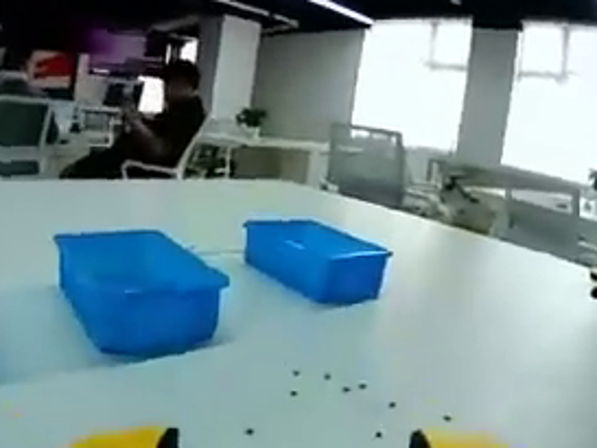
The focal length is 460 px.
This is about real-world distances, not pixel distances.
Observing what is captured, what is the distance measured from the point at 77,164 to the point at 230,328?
8.415 feet

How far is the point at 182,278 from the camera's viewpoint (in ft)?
1.471

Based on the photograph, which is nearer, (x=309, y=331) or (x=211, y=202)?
(x=309, y=331)

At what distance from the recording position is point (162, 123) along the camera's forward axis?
2429 millimetres

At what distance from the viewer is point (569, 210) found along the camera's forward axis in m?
1.851

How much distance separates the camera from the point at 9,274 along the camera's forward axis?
43.2cm

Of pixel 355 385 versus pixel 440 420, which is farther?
pixel 355 385

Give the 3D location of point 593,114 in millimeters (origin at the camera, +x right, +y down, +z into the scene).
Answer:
(3020, -1102, 3887)

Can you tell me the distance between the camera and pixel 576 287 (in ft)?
2.287

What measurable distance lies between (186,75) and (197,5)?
341.4cm

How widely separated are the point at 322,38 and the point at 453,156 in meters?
2.166

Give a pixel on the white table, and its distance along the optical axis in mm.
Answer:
(466, 315), 519 mm

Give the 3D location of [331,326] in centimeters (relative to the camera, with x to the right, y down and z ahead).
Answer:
(3.3, 10.2, 44.7)

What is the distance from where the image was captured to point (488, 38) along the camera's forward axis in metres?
4.442

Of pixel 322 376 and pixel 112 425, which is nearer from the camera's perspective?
pixel 112 425

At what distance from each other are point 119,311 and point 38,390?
88 mm

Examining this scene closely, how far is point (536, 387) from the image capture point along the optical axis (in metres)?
0.356

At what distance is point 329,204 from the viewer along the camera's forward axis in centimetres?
118.0
